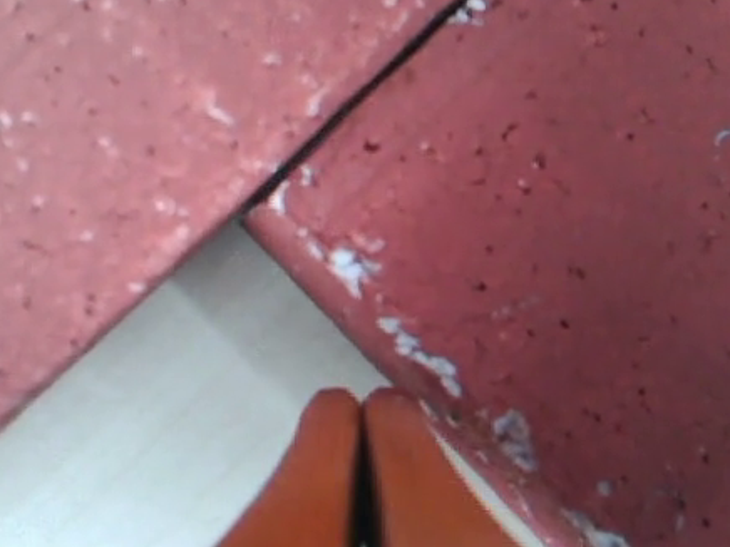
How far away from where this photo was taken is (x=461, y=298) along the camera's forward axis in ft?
0.367

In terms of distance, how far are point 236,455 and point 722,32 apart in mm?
108

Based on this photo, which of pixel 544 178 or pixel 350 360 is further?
pixel 350 360

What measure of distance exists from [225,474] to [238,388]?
0.61 inches

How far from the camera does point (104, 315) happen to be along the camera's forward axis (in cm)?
10.0

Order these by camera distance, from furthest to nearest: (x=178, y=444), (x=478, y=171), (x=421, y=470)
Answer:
(x=178, y=444) → (x=478, y=171) → (x=421, y=470)

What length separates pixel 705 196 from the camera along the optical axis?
0.393ft

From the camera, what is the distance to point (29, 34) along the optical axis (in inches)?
3.90

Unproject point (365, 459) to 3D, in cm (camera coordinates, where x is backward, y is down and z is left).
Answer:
(-9.8, 2.2, 0.0)

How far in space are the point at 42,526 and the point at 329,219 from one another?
0.269ft

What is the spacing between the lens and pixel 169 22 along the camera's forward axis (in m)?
0.103

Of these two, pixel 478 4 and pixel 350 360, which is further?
pixel 350 360

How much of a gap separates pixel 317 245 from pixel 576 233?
0.036 metres

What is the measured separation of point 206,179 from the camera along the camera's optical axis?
0.339ft

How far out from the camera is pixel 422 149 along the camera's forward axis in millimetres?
112

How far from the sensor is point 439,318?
0.111 m

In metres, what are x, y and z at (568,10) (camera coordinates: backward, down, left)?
(-0.116, -0.037, -0.029)

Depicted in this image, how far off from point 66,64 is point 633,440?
9.0 centimetres

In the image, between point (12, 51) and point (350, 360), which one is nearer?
point (12, 51)

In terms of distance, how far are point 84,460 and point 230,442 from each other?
0.084 ft

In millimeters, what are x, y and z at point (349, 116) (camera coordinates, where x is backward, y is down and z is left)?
(-109, -21, 2)

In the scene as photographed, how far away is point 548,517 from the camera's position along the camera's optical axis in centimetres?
11.7

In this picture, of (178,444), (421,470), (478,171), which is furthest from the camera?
(178,444)
